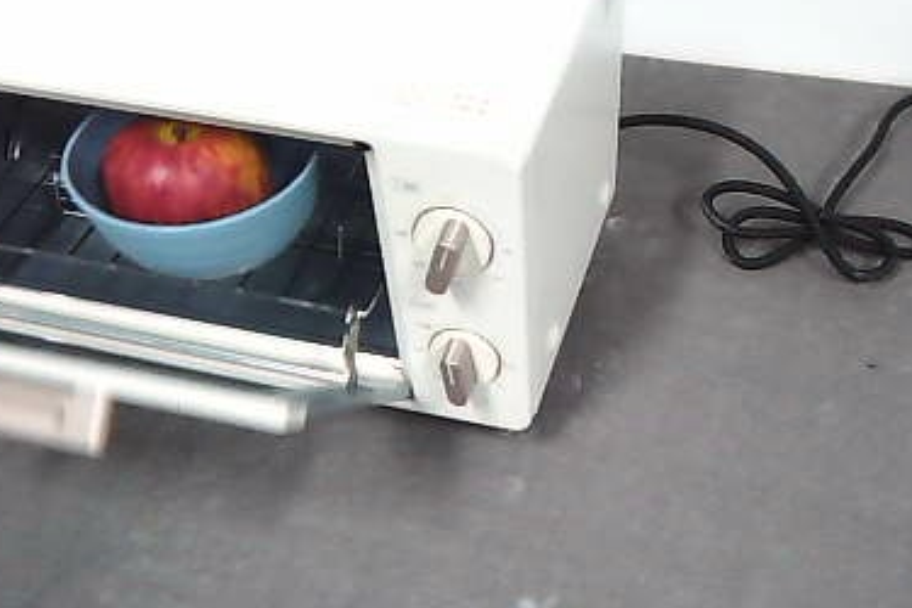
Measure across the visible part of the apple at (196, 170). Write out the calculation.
True size ≈ 7.5 cm
Edge pixels: (103, 170), (268, 170)
Apparent size = 268 - 103 = 165 px
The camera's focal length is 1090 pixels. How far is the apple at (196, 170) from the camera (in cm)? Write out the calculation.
Distance = focal length × true size / apparent size = 1090 × 7.5 / 165 = 49.5 cm
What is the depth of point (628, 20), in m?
0.821
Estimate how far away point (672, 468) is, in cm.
59.0
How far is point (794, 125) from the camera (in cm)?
77.8
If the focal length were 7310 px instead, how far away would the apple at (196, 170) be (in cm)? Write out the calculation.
Distance = focal length × true size / apparent size = 7310 × 7.5 / 165 = 332.3 cm
